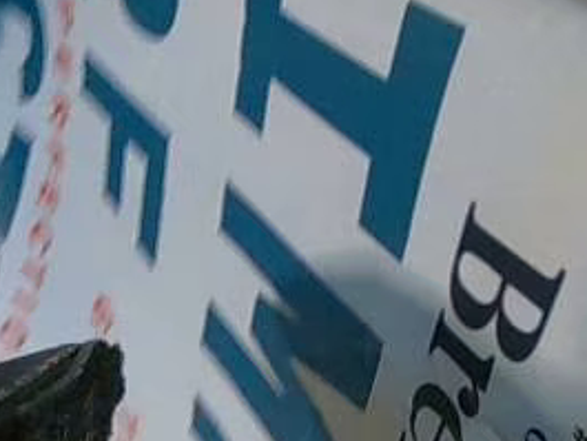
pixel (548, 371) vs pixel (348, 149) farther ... Pixel (348, 149)
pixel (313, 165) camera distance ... 10.7 centimeters
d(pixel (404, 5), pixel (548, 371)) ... 3.8 centimeters
